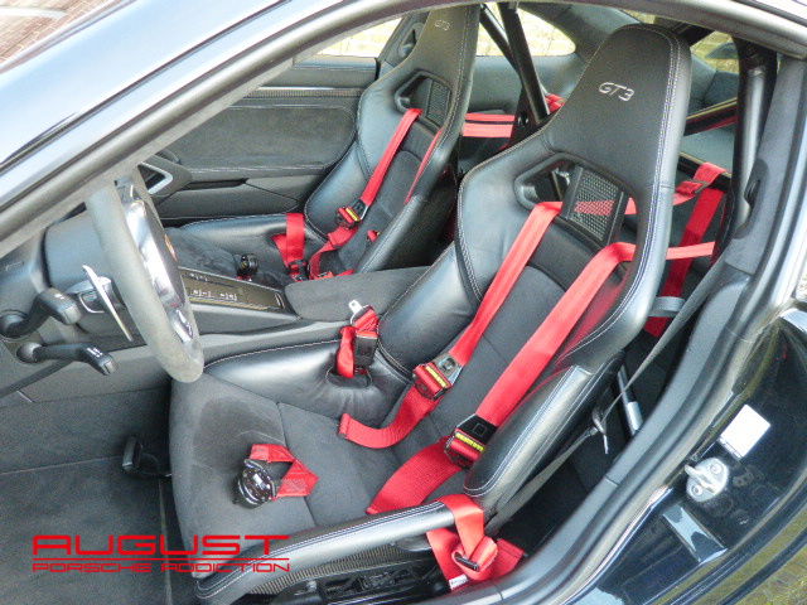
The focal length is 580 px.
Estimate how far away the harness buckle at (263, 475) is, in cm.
115.3
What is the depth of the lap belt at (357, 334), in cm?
125.4
